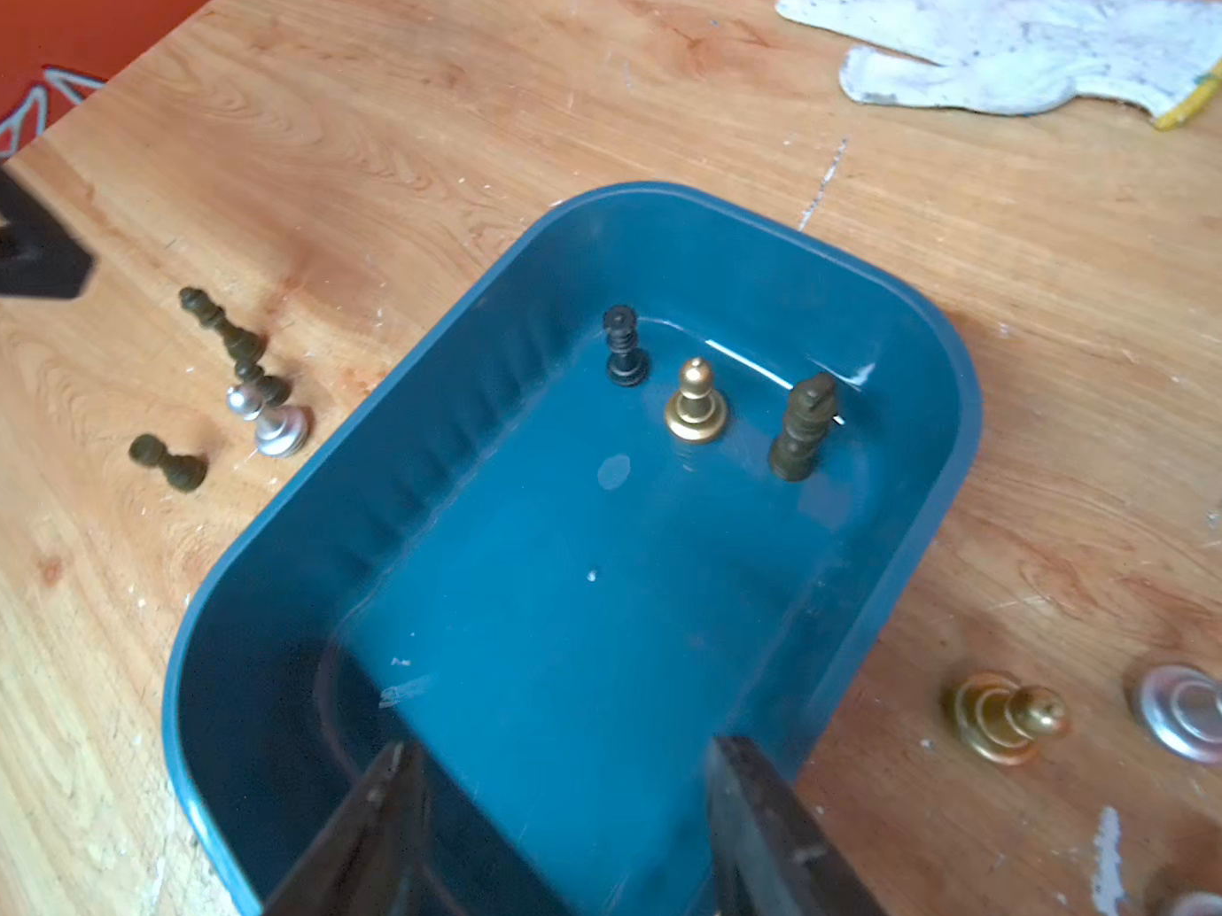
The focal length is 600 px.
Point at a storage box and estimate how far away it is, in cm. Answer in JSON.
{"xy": [562, 557], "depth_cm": 23.9}
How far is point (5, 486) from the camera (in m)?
0.32
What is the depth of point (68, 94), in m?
0.53
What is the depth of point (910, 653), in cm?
20.3
